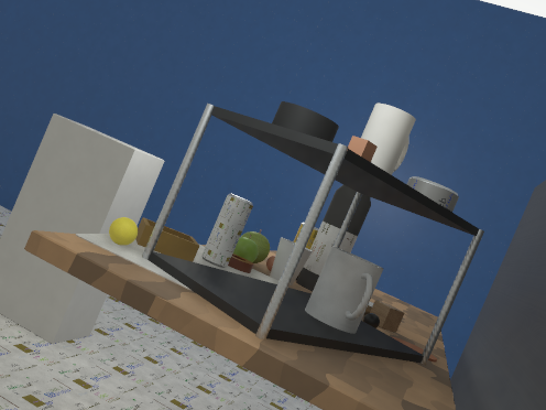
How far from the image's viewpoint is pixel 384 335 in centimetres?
106.9

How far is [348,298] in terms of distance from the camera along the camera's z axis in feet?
3.03

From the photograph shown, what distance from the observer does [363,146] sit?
2.512 ft

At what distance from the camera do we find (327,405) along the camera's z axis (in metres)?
0.65

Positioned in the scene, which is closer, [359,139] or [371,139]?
[359,139]

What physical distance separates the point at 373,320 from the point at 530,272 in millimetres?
548

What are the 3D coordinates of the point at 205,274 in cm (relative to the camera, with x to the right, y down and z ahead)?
(-10.1, 10.4, 89.1)

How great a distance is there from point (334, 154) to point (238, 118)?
190 mm

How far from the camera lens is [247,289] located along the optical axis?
3.037 feet

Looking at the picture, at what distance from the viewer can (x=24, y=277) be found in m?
2.46

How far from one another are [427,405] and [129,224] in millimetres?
483

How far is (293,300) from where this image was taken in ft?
3.33

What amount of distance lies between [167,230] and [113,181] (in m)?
1.42

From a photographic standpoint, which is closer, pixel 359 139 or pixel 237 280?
pixel 359 139

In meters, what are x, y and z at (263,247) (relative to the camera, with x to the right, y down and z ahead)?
(-0.022, 0.096, 1.362)

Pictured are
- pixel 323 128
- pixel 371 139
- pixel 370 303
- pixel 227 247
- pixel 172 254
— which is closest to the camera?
pixel 323 128

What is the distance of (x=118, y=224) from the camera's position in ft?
2.91
